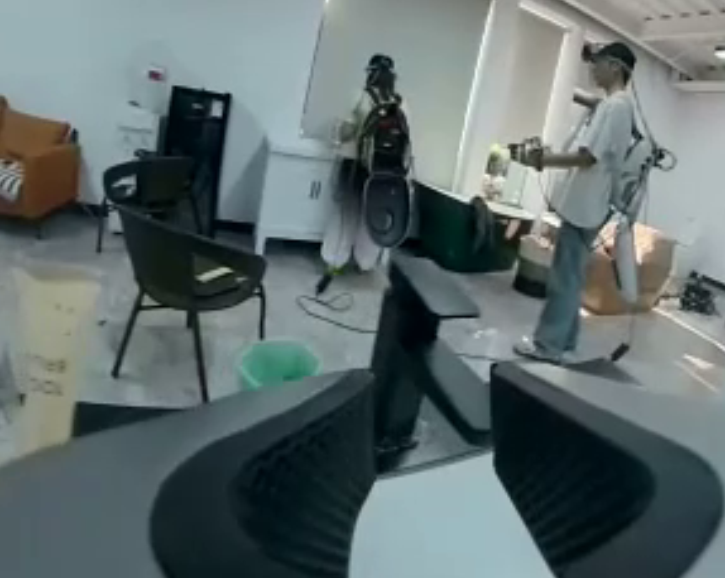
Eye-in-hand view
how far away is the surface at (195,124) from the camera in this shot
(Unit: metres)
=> 2.174 metres or so.
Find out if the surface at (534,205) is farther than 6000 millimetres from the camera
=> Nope.
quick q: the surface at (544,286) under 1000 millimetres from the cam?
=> Nope.
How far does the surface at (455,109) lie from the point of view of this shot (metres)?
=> It's roughly 3.068 metres from the lens.
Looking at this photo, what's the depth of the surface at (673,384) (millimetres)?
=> Approximately 1777 millimetres.
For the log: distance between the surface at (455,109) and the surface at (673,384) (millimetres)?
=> Roughly 2725 millimetres.
